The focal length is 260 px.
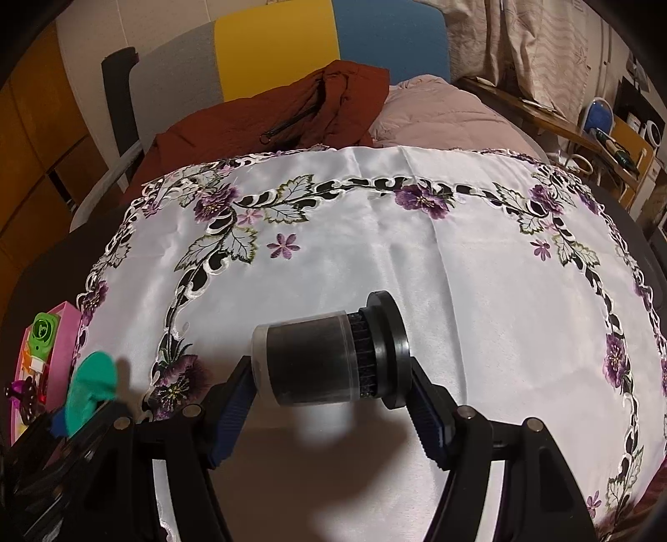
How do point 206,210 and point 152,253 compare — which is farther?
point 206,210

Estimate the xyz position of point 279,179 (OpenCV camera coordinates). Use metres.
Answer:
(-0.059, -0.135, 0.284)

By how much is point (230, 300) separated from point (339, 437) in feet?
0.424

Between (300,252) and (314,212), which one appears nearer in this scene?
(300,252)

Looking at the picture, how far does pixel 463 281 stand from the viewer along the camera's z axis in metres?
0.189

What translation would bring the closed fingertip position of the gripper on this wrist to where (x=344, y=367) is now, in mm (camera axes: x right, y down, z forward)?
(5, -6, -30)

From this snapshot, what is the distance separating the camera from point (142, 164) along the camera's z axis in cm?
59.7

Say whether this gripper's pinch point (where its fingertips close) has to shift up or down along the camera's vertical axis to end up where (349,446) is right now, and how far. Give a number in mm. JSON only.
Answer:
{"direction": "down", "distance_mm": 55}

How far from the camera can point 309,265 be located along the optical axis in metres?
0.207

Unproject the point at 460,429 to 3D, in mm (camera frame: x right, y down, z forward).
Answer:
(44, 46, 68)

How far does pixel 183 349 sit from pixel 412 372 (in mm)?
162

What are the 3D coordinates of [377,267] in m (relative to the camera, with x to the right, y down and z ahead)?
(0.040, -0.019, 0.202)

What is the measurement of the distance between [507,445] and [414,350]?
10.6 centimetres

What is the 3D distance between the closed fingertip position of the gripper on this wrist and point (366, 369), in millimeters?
34

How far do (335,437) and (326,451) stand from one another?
10mm

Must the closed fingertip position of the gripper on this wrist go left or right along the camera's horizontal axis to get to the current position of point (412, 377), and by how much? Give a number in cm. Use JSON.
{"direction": "right", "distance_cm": 3.3}

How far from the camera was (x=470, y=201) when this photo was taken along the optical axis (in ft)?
0.801

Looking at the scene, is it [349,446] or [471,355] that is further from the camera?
[471,355]

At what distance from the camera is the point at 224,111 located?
52.8cm

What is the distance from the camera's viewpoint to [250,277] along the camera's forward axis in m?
0.205

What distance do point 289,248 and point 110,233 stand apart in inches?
12.48

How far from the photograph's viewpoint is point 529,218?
0.228 meters

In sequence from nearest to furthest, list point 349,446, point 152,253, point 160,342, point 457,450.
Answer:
point 457,450, point 349,446, point 160,342, point 152,253

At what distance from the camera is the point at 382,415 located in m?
0.141

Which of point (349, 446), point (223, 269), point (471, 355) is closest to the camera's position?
point (349, 446)

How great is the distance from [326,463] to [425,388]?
0.270 ft

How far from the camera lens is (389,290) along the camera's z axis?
190mm
